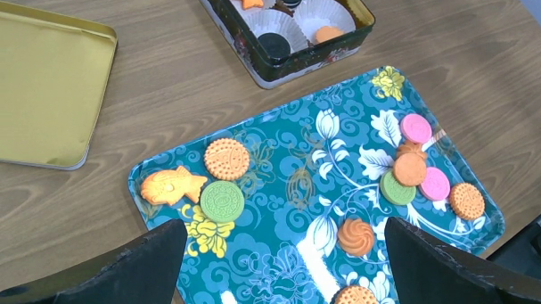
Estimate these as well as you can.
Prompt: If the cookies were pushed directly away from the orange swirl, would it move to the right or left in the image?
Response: left

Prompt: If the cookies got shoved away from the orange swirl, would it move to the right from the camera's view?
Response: no

